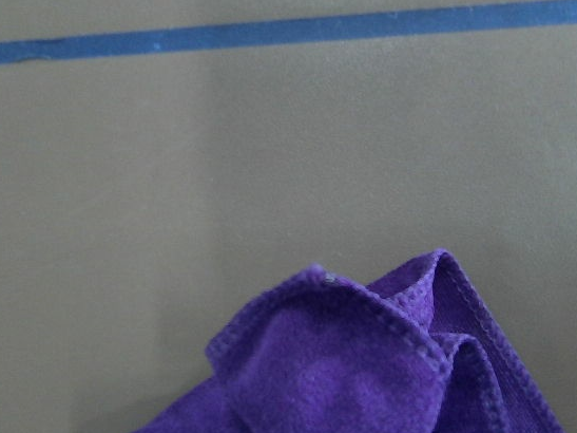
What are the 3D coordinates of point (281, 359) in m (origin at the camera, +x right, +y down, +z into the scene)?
(-0.002, 0.041, 0.139)

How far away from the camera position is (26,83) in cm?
21.1

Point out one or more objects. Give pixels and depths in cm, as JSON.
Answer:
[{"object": "cloth", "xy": [369, 394], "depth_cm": 13.2}]

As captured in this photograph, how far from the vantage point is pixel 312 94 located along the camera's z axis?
0.640 ft

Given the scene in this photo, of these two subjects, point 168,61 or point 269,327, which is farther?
point 168,61

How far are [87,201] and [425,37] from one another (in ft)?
0.496

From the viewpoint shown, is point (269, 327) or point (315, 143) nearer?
point (269, 327)

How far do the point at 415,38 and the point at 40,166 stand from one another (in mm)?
161

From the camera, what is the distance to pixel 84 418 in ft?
0.638

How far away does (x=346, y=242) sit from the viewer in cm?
18.8

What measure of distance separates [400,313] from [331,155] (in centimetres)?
7.8

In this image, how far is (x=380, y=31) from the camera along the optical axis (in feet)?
0.636

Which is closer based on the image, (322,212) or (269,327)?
(269,327)

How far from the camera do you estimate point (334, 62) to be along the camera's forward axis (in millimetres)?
195

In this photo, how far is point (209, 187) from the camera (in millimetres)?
197

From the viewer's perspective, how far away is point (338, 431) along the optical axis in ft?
0.424

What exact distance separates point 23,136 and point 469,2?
0.190 metres

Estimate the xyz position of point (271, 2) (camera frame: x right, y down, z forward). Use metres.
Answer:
(-0.007, -0.087, 0.200)
